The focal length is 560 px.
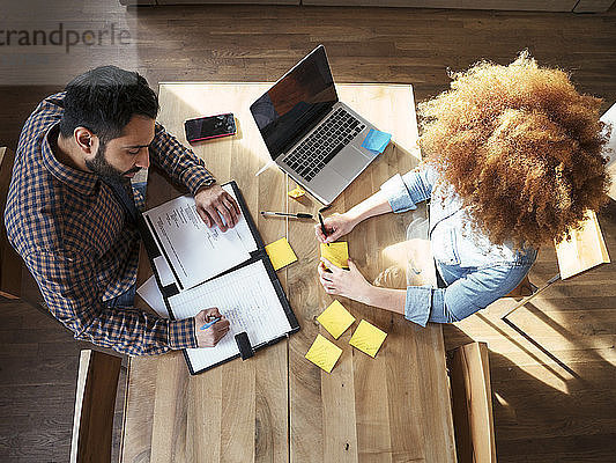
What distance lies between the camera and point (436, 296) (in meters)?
1.55

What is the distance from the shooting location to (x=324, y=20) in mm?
3101

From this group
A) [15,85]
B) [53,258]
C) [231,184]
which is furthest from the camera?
[15,85]

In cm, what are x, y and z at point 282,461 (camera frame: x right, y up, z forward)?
(-6, -58, 141)

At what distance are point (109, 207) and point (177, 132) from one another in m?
0.36

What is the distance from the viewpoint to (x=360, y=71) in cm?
297

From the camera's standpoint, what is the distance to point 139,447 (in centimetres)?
141

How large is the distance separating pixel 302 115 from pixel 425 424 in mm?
985

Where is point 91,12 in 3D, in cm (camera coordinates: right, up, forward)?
(-120, 122, 312)

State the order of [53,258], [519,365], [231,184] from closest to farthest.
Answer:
[53,258], [231,184], [519,365]

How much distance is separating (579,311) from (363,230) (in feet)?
4.38

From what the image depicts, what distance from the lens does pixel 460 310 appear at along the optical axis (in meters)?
1.55

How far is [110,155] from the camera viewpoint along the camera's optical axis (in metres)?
1.44

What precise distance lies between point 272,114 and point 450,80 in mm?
1627

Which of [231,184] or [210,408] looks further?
[231,184]

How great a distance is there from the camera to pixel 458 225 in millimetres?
1576

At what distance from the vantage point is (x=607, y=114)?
236 cm

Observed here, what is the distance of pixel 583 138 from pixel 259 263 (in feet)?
2.94

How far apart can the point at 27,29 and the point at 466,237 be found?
9.14 feet

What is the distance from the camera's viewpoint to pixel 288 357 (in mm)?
1519

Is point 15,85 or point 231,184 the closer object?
point 231,184

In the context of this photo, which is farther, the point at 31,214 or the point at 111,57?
the point at 111,57

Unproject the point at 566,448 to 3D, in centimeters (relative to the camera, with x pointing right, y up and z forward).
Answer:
(104, -87, 224)
